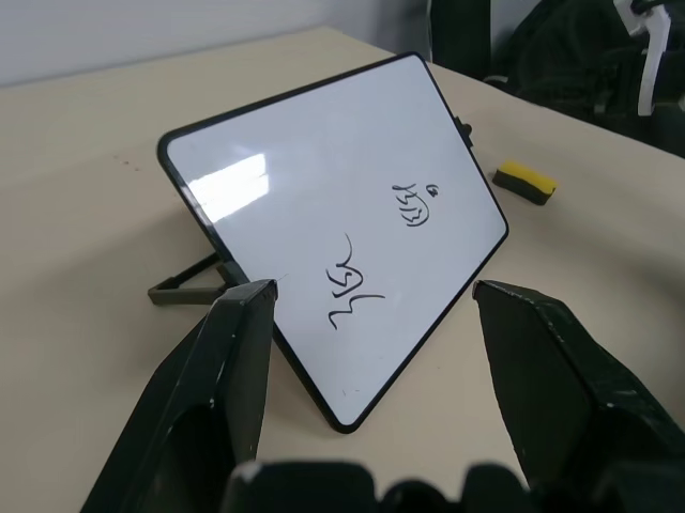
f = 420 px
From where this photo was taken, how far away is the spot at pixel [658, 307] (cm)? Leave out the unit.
35.9
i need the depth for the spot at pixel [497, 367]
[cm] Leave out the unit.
9.2
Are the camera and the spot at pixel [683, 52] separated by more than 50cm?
no
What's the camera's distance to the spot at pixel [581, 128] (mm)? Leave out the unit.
610
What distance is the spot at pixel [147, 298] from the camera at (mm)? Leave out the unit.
301
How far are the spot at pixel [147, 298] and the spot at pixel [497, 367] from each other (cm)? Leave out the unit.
27.2
